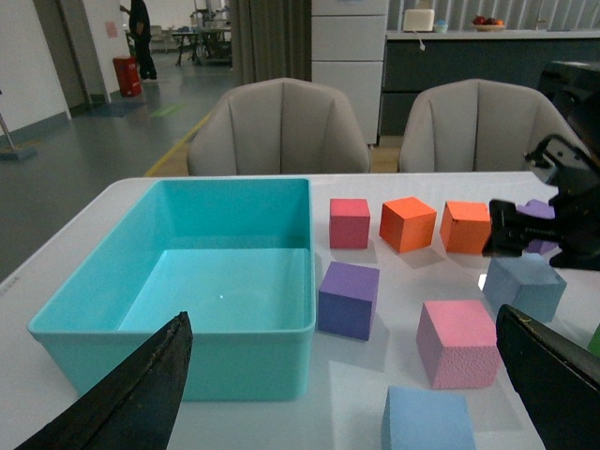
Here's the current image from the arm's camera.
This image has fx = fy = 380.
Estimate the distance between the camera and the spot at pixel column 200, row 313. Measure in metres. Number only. 0.460
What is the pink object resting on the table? It is a cube-shaped block.
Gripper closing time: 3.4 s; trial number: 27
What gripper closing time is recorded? 3.4 s
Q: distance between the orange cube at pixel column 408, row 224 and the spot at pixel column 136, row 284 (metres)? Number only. 0.383
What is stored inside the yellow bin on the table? The bin is teal, and it appears empty.
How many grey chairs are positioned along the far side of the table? Two
